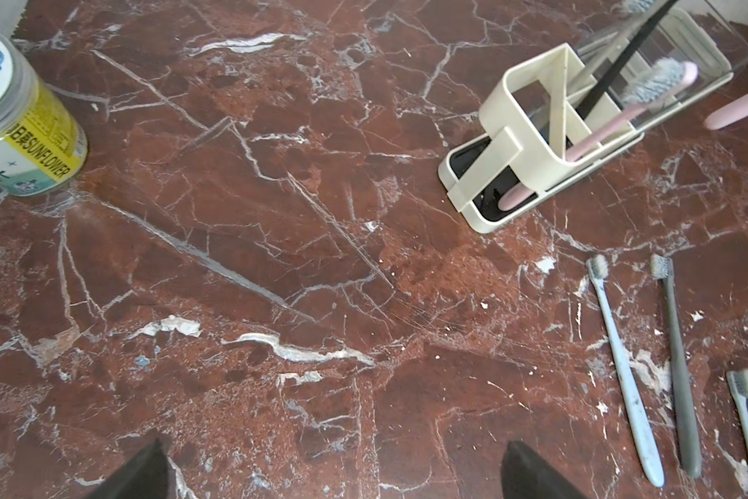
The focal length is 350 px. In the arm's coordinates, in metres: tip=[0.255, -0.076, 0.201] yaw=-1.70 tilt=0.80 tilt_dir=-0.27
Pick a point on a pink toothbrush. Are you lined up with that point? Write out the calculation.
Pink toothbrush: pixel (670, 74)
Spot straight below the gripper: (299, 414)
Offset right in the image: about 0.151 m
Offset up in the image: about 0.141 m
Image right, in the arm's axes = (cos(yaw), sin(yaw)) = (cos(-1.70), sin(-1.70)) = (-0.129, -0.992)
Image up, in the arm's axes = (-sin(yaw), cos(yaw)) = (0.992, -0.129)
Move = offset right * image right + offset up * image up = 0.151 * (-0.129, -0.992) + 0.141 * (0.992, -0.129) = (0.120, -0.168) m
New position = tip + move = (0.255, -0.076) + (0.120, -0.168) = (0.375, -0.244) m
Distance to move = sqrt(0.120^2 + (-0.168)^2) = 0.206 m
Lined up (within 0.02 m)? 0.206 >= 0.02, so no
